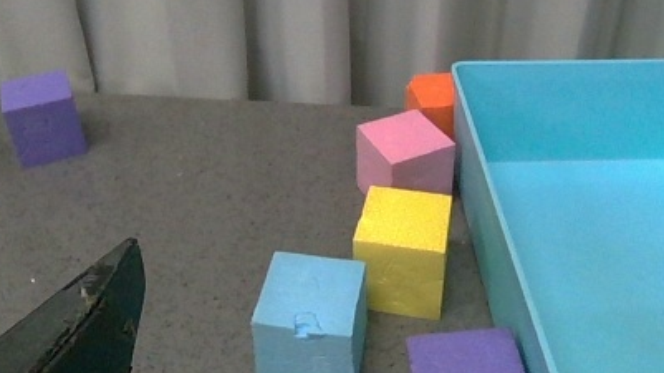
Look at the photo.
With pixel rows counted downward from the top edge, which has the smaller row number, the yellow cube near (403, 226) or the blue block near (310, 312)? The yellow cube
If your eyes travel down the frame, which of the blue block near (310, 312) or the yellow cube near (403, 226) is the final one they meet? The blue block
